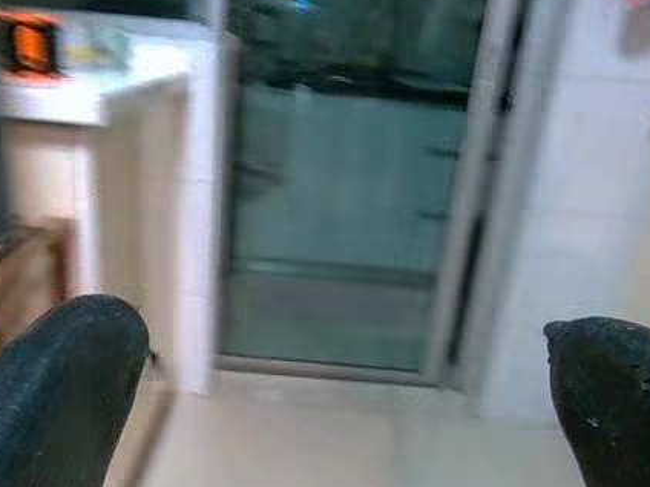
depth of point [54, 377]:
6.8 centimetres.
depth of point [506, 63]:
129.9 centimetres.
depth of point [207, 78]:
118.1 centimetres.
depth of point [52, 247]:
78.2 centimetres.
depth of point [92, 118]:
75.5 centimetres.
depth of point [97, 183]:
81.2 centimetres.
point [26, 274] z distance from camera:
78.9 centimetres.
